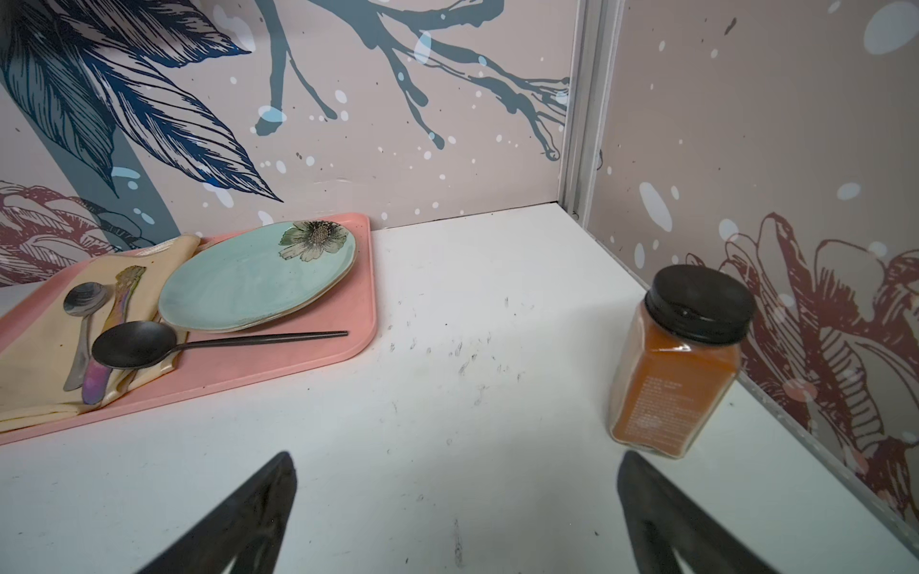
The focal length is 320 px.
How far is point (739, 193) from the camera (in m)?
0.28
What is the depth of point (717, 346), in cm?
14.7
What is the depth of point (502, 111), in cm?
44.6
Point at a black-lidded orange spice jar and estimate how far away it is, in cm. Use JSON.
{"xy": [678, 369], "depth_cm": 16.0}
